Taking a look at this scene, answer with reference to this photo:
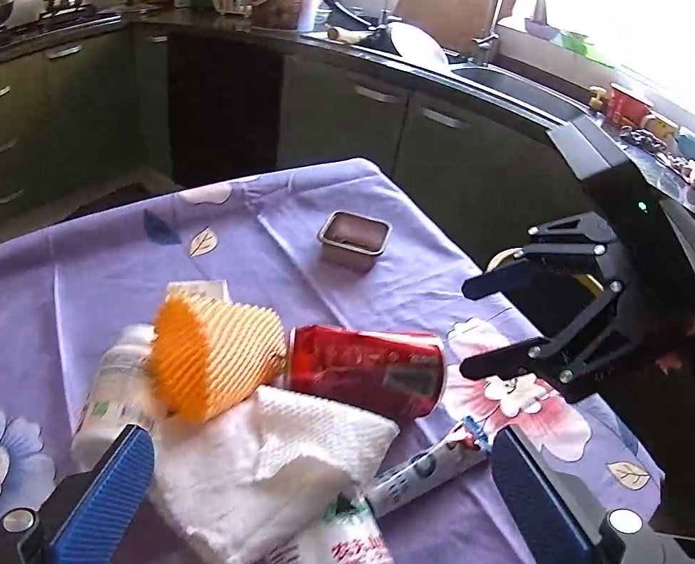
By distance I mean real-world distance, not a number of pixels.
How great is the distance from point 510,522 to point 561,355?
153 mm

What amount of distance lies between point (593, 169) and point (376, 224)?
0.333 metres

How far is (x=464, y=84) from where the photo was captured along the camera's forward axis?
0.900 meters

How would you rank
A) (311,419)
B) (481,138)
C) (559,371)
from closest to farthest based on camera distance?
1. (559,371)
2. (311,419)
3. (481,138)

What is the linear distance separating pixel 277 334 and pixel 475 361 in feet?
0.506

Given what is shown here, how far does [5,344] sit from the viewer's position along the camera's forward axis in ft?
1.009

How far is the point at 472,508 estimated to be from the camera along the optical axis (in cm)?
27.7

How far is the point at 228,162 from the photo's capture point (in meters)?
1.467

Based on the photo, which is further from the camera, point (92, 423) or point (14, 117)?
point (14, 117)

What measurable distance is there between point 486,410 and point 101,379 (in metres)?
0.295

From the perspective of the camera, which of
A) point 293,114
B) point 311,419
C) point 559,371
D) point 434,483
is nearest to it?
point 559,371

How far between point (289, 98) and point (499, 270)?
1039mm

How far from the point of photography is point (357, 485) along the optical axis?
21.7cm

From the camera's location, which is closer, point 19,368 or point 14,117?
point 19,368

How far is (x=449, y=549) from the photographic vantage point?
25.2 cm

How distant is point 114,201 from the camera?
1.712 metres

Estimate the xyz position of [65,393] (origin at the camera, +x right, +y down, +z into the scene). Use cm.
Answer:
(-22.4, 8.6, 28.8)

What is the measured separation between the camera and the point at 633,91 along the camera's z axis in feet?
3.362

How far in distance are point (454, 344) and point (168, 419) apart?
10.80 inches

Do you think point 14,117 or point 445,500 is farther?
point 14,117

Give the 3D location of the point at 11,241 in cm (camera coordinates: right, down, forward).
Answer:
(-36.6, -5.3, 37.6)

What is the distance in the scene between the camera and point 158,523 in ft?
0.761

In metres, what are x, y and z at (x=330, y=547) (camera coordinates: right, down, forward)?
(-0.007, 0.134, 0.193)
